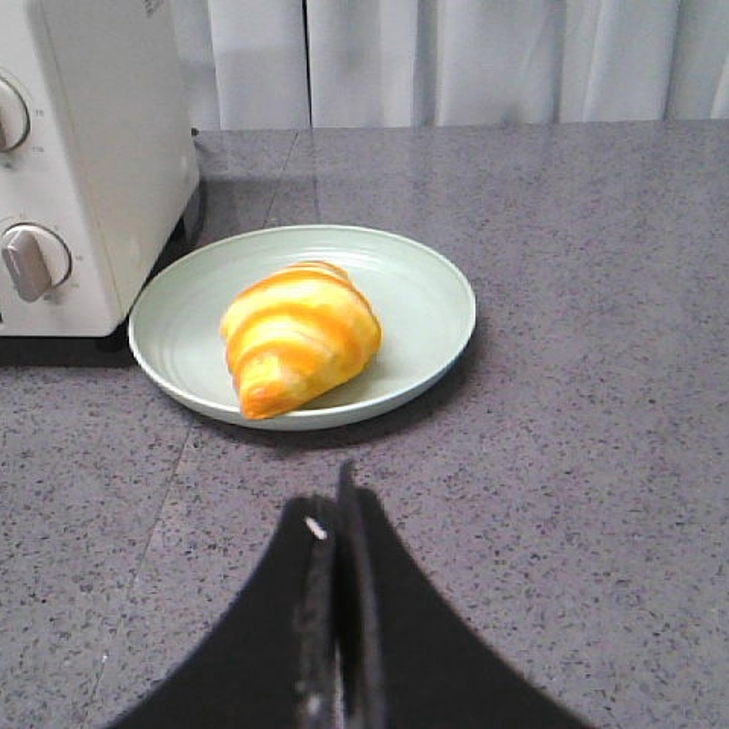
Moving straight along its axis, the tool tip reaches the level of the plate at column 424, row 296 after 337 mm.
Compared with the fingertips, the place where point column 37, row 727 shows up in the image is lower.
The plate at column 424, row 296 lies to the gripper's right.
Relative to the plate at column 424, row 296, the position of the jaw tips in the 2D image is lower.
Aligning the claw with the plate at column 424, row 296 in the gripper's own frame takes 59 mm right and 59 mm down.
